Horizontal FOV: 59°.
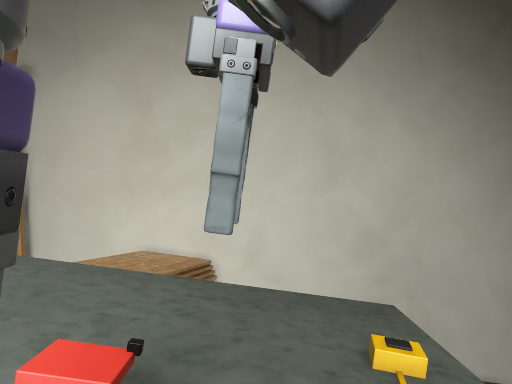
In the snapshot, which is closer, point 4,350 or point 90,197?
point 4,350

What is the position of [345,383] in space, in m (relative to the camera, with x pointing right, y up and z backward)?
(0.141, -0.303, -0.714)

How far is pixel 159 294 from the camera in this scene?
43.30 inches

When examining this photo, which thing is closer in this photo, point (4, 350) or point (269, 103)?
point (4, 350)

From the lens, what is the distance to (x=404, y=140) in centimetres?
297.1

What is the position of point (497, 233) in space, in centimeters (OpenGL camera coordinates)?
(158.8, -27.3, -297.4)

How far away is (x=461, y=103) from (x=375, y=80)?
58.4cm

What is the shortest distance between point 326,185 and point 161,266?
1179 millimetres

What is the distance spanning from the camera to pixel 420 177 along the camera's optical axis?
2972 millimetres

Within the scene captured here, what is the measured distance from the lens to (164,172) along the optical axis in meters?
2.976

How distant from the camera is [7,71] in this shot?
0.317 feet

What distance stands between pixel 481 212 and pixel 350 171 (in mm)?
903

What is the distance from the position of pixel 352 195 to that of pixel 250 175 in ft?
2.243

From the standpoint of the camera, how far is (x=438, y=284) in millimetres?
2978

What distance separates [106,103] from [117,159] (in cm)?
37.5

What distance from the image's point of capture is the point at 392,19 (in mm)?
2964

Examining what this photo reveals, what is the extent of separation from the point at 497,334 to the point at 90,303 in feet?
9.488

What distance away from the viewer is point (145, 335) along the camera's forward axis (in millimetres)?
809

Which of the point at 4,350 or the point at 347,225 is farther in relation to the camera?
the point at 347,225

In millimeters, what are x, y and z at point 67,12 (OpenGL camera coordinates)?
(-1238, 1179, -2969)

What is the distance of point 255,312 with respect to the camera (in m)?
1.053
